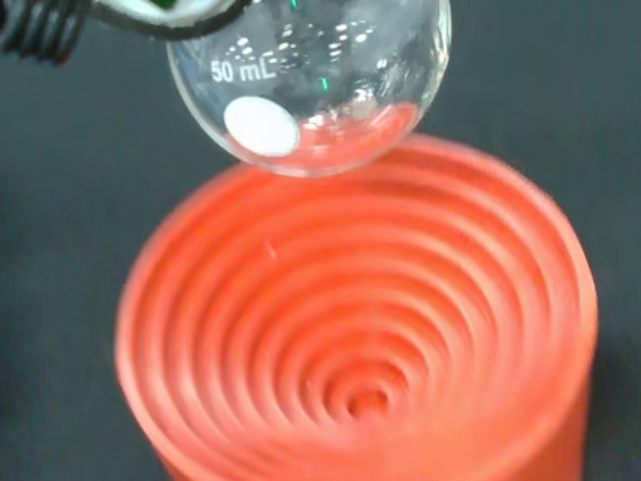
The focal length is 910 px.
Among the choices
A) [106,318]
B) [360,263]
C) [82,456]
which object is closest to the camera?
[360,263]

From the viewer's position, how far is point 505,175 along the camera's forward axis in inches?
7.74

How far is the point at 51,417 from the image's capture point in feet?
0.776

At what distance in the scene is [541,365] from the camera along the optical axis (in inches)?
6.75

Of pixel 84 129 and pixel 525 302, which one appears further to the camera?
pixel 84 129

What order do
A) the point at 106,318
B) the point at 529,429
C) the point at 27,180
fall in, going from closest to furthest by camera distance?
the point at 529,429, the point at 106,318, the point at 27,180

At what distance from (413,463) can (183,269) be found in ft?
0.218

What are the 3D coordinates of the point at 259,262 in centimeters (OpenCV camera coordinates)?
(-1.4, 0.5, 20.4)

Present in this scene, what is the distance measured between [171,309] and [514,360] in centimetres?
7.1

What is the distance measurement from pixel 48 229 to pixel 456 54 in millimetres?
146

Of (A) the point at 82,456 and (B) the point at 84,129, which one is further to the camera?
(B) the point at 84,129

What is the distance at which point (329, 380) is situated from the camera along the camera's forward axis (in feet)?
0.654

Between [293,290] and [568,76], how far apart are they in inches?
5.40

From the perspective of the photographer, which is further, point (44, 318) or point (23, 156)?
point (23, 156)

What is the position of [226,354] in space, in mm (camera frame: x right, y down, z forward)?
(-20, 25, 194)

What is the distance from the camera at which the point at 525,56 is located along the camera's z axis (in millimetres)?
304

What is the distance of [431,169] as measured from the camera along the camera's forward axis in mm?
203

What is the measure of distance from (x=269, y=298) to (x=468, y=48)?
0.147m

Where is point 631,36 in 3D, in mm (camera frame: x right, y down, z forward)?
(99, -65, 302)

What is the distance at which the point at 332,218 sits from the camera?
20.6 centimetres

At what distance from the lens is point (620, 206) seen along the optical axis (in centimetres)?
25.4

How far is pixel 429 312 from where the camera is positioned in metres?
0.199

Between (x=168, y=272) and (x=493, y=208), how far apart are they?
0.234 ft
